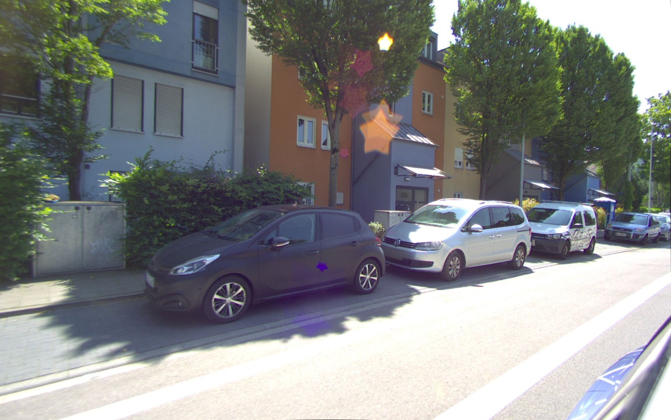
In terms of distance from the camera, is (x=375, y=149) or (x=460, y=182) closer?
(x=375, y=149)

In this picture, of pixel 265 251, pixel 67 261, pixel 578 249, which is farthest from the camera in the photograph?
pixel 578 249

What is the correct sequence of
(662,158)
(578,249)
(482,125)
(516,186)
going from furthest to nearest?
(662,158)
(516,186)
(482,125)
(578,249)

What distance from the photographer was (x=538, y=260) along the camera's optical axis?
10.5 m

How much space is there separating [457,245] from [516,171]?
16.7m

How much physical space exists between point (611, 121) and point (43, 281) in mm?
28527

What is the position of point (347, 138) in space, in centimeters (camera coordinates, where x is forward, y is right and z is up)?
(1612, 79, 303)

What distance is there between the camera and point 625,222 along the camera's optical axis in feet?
58.8

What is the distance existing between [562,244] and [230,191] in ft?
33.8

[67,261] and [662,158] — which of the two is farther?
[662,158]

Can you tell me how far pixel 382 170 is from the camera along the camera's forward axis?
48.6ft

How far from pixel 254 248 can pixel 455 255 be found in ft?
15.0

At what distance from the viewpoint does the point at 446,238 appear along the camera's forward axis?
7186 mm

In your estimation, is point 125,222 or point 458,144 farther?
point 458,144

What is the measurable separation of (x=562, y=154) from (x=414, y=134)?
1553 centimetres

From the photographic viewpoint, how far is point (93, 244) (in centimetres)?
651

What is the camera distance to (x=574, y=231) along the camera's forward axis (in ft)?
37.7

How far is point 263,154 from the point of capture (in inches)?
559

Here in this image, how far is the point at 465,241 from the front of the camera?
7510mm

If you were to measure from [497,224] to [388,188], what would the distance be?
20.9ft

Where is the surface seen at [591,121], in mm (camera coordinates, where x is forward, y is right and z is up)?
(23200, 17429, 5411)

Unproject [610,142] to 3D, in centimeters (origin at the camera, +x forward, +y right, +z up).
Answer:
(2262, 1821, 400)

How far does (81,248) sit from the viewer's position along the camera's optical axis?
637 centimetres
